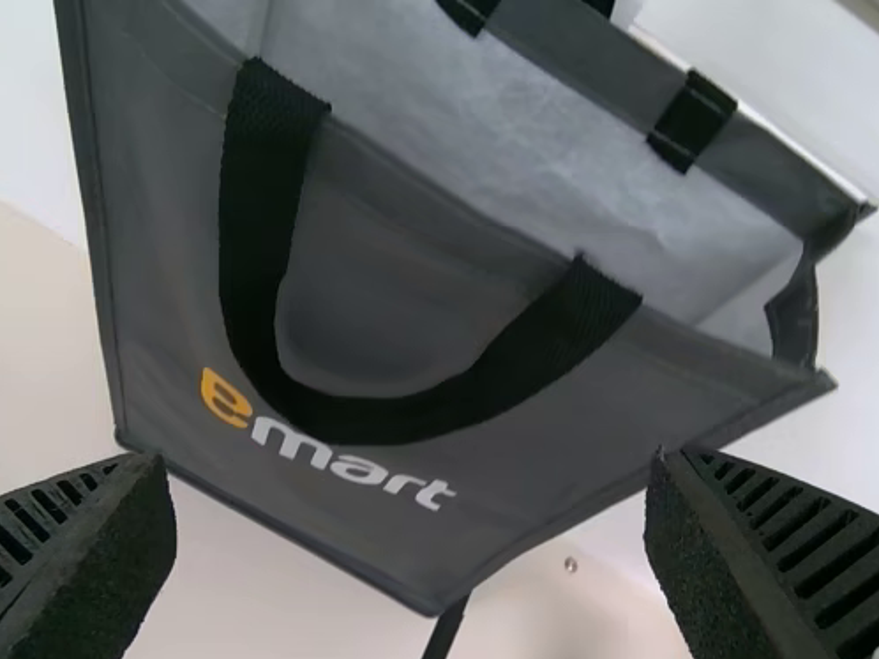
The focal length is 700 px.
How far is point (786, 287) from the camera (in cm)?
32.5
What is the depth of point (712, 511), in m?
0.094
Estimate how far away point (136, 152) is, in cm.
26.1
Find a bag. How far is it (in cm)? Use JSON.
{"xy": [417, 317], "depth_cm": 26.7}
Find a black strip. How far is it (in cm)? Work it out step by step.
Pixel: (699, 110)
Edges: (667, 106), (711, 139)
Span in the image = √((711 − 667)² + (139 − 106)²) = 55 px
Physical span ≈ 2.6 cm
Depth = focal length × physical span / span in the image = 700 × 2.6 / 55 = 33.1 cm
